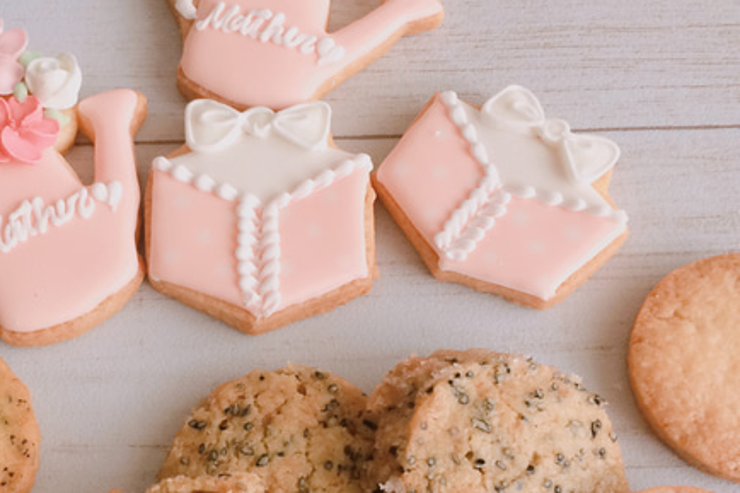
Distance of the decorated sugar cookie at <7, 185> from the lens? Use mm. 276 mm
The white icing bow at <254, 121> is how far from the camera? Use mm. 280 mm
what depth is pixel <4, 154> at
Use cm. 27.6 cm
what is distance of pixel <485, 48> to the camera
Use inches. 11.7 in
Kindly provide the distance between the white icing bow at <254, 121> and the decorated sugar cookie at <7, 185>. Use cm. 4.9 cm
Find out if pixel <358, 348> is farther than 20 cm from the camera yes
